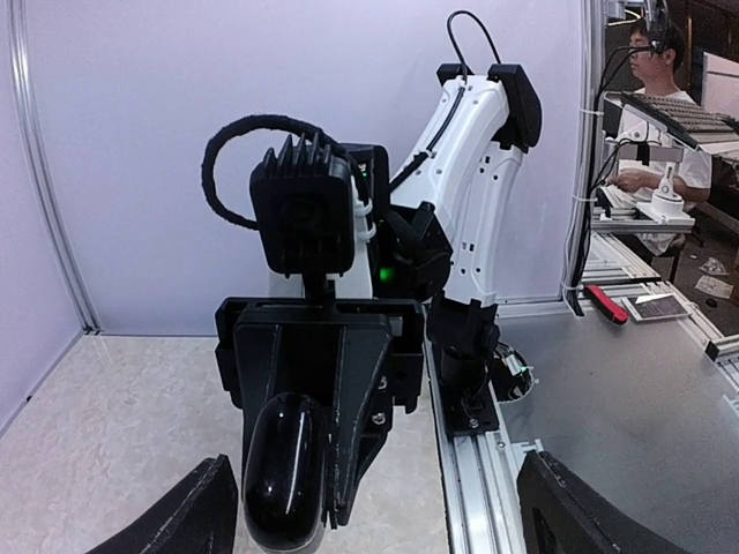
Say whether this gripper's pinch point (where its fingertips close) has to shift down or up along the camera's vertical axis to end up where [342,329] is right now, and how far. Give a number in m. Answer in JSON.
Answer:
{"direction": "up", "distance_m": 0.029}

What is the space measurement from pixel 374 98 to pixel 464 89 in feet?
0.853

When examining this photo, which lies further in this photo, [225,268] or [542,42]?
[225,268]

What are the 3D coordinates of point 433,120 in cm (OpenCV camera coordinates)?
(6.0, -14.9, 36.4)

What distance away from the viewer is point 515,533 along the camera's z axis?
34.8cm

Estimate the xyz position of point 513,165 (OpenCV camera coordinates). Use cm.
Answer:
(16.2, -12.7, 43.4)

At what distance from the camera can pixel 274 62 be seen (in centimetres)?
56.1

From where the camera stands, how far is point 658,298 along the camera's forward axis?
0.698m

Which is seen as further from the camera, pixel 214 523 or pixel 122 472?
pixel 122 472

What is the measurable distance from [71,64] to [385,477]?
0.849m

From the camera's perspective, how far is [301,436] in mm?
108

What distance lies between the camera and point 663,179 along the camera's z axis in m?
1.016

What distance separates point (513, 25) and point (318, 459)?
2.137 ft

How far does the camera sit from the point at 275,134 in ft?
2.020

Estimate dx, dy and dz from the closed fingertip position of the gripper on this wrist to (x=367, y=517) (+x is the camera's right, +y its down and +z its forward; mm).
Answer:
(-4, 208, 293)

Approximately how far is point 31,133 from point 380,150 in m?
0.771

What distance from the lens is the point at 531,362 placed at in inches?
23.16

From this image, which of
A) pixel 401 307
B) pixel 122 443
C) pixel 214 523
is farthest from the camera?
pixel 122 443

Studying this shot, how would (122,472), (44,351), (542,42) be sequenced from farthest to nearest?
(44,351) > (542,42) > (122,472)

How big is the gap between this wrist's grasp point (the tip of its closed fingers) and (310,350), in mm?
88

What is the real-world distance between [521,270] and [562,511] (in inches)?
27.48

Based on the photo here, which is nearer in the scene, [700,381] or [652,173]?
[700,381]

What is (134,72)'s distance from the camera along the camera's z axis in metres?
0.555

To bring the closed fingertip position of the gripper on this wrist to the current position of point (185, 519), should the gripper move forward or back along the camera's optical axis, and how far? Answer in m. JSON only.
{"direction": "back", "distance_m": 0.028}

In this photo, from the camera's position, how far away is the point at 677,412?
449mm

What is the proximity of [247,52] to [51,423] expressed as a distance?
0.677 metres

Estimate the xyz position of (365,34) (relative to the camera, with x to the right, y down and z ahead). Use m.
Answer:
(-0.008, -0.367, 0.541)
